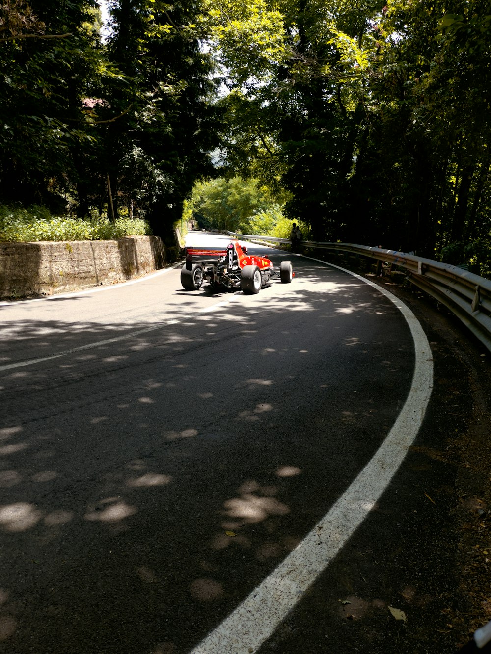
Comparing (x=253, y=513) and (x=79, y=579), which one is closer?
(x=79, y=579)

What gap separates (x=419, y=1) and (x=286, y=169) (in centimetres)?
2062

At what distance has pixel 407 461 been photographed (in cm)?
312

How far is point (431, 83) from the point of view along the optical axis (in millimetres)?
9078

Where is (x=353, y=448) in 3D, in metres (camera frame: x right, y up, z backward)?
(0.77, -0.87, -3.30)

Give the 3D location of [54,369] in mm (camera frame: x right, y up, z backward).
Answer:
(-1972, -442, -4762)

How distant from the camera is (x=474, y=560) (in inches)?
87.7

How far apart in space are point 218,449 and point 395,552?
4.50 ft

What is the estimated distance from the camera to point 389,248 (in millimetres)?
23609

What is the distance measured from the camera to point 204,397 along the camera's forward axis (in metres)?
4.18

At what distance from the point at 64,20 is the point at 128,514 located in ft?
48.6

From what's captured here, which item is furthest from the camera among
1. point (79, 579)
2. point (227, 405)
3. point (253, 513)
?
point (227, 405)

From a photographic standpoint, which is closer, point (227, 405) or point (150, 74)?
point (227, 405)

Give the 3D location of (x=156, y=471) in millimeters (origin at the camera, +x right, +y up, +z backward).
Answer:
(-567, -923, -2947)

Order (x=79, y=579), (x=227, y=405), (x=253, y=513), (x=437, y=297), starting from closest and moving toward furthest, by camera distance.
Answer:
(x=79, y=579)
(x=253, y=513)
(x=227, y=405)
(x=437, y=297)

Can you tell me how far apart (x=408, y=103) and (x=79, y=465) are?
47.1 ft

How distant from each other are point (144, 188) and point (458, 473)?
1826 centimetres

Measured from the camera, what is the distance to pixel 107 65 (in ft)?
43.6

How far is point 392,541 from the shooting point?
2.35 meters

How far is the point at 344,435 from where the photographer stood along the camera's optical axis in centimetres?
350

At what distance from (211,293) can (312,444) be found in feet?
23.8

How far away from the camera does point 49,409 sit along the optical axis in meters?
3.76

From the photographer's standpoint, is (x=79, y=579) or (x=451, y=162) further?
(x=451, y=162)
